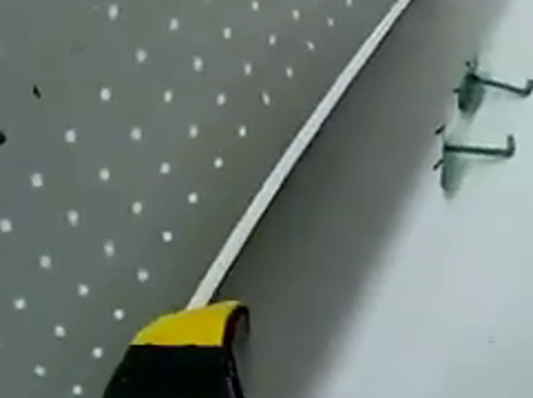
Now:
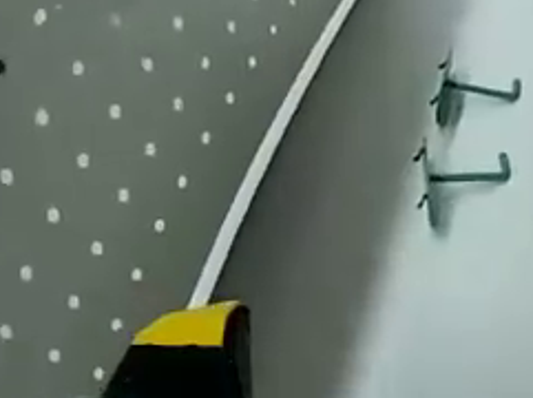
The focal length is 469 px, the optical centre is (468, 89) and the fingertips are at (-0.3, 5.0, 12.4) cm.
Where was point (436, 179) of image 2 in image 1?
[451, 149]
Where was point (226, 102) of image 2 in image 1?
[263, 103]
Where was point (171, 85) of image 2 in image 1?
[215, 85]
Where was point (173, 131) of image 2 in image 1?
[213, 120]
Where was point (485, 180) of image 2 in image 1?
[494, 154]
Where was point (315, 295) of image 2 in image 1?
[329, 256]
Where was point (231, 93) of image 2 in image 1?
[268, 96]
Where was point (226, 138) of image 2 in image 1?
[260, 133]
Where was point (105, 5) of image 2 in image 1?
[163, 13]
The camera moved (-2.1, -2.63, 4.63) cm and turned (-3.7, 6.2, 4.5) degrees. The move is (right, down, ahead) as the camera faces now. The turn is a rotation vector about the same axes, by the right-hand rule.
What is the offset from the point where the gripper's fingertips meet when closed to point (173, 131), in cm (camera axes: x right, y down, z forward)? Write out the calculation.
In image 1: (213, 120)
Lens distortion: too large to triangulate
Depth ≈ 18.3 cm
Right of the camera ≈ -13.5 cm
Down from the camera ≈ 1.9 cm
Offset = (right, down, depth) - fingertips = (-13.5, 1.9, 18.3) - (-0.3, 5.0, 12.4) = (-13.2, -3.1, 5.9) cm
If I closed now, would that point be between the fingertips? no
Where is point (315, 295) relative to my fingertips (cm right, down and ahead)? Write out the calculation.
In image 1: (329, 256)
Lens distortion: too large to triangulate
Depth ≈ 19.5 cm
Right of the camera ≈ -7.1 cm
Down from the camera ≈ 9.6 cm
Offset = (right, down, depth) - fingertips = (-7.1, 9.6, 19.5) - (-0.3, 5.0, 12.4) = (-6.8, 4.6, 7.1) cm
If I closed now, would that point be between the fingertips? no
